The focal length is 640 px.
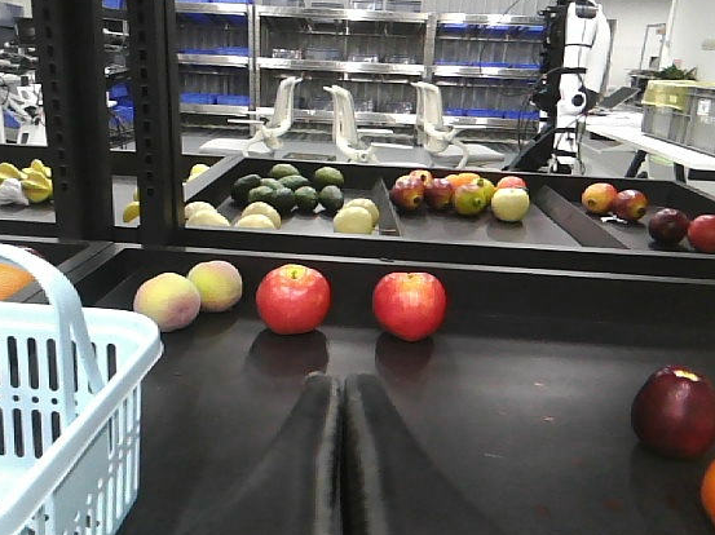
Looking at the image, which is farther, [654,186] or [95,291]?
[654,186]

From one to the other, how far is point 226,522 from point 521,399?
68.9cm

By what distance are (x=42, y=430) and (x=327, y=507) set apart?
54.3 centimetres

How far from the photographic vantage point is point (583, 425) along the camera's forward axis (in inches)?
26.64

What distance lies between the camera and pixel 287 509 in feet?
0.241

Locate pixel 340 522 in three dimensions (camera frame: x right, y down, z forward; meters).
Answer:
(-0.003, 0.042, 0.106)

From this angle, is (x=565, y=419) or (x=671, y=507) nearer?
(x=671, y=507)

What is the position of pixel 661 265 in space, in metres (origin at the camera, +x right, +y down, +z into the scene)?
(0.477, -0.003, 1.029)

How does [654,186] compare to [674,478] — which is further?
[654,186]

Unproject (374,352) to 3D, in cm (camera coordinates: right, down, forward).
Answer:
(2.0, 10.8, 81.9)

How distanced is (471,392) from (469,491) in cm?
17.8

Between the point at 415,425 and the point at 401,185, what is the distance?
3.032ft

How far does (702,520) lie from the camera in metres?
0.545

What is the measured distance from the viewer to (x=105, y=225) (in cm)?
102.2

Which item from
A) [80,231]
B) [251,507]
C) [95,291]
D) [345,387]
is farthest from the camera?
[80,231]

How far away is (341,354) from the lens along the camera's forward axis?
80.6cm

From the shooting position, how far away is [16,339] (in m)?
0.518

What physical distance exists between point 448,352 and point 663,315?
0.347 metres

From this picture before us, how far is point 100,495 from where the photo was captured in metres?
0.438

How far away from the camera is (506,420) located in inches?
26.69

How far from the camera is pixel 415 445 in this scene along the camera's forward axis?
92 mm

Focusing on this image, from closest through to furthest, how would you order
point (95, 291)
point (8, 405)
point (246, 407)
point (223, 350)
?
point (8, 405)
point (246, 407)
point (223, 350)
point (95, 291)

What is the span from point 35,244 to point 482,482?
0.745m
